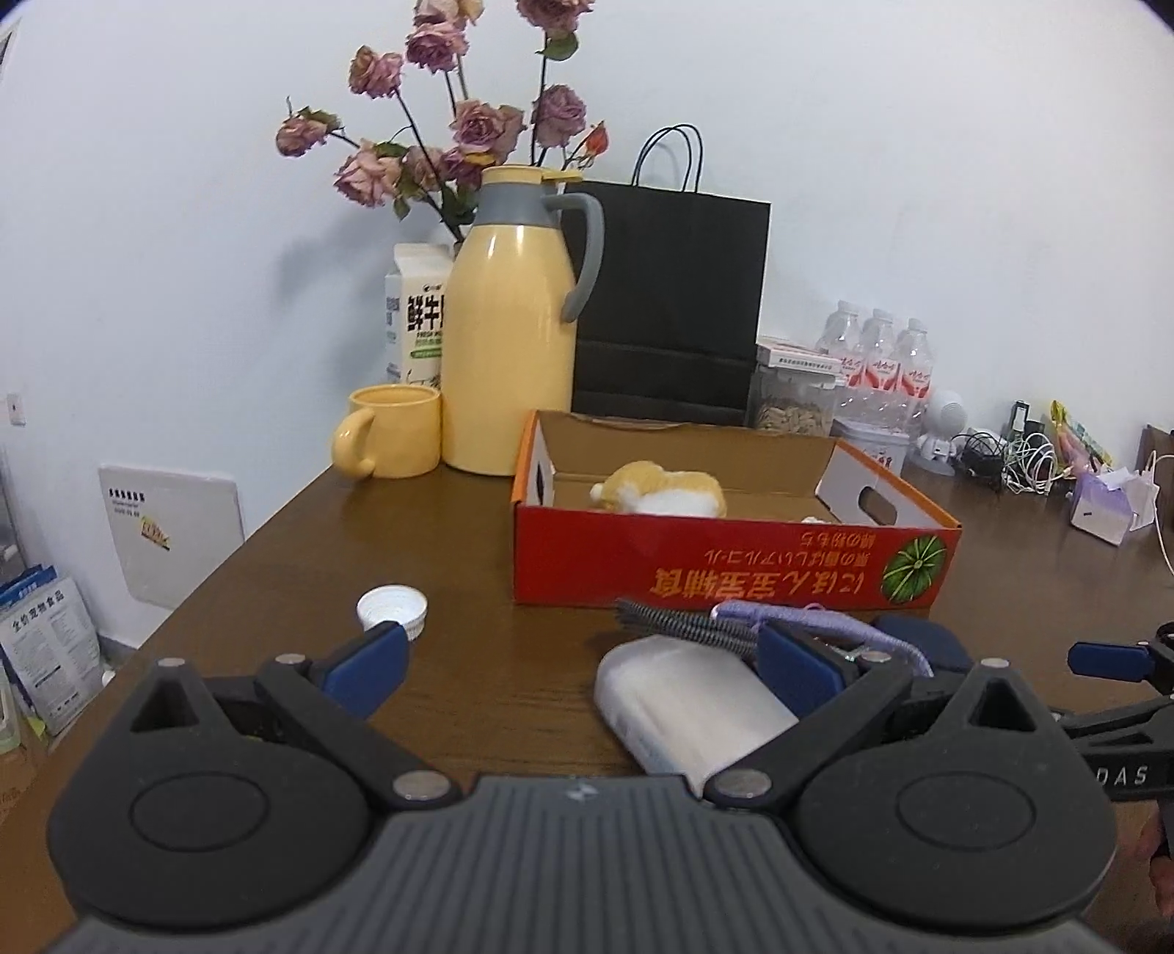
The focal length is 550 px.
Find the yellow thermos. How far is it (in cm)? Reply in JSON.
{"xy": [514, 331], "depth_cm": 49.6}
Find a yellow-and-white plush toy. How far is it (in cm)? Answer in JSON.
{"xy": [661, 489], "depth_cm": 40.5}
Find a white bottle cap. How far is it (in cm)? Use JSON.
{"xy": [393, 606], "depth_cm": 29.9}
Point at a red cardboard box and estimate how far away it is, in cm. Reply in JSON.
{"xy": [734, 566], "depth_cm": 33.4}
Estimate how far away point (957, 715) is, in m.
0.067
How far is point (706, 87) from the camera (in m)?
0.606
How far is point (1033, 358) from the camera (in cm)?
71.7
